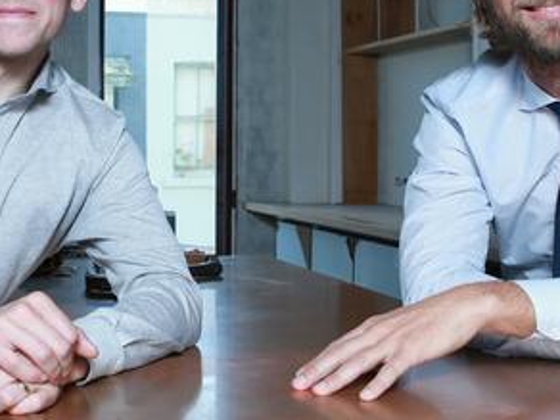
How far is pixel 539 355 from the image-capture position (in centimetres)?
133

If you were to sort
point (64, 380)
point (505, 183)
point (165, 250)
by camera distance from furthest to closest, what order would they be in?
point (505, 183) → point (165, 250) → point (64, 380)

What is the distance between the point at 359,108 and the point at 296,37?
534 mm

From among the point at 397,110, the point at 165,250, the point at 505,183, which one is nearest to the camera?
the point at 165,250

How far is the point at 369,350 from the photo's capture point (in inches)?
45.0

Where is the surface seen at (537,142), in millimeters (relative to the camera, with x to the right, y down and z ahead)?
(413, -109, 1692)

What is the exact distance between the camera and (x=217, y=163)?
5.85m

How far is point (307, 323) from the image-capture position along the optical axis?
5.57 ft

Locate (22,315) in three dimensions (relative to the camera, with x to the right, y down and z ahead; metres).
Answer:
(-0.28, 0.11, 1.08)

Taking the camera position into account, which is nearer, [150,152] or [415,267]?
[415,267]

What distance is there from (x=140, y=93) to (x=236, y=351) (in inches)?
176

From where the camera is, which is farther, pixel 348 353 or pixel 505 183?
pixel 505 183

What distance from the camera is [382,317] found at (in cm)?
120

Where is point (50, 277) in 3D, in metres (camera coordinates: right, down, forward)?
(-0.56, 0.16, 2.47)

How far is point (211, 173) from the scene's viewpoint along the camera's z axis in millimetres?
5864

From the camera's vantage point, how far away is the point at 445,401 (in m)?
1.09

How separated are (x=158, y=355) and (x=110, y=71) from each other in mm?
4502

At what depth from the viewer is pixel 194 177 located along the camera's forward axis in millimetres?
5856

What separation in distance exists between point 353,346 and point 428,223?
52cm

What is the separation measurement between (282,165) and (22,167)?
176 inches

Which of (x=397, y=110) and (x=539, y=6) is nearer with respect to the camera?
(x=539, y=6)

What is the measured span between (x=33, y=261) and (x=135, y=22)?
4.39 m

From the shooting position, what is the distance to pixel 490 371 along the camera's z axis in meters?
1.25
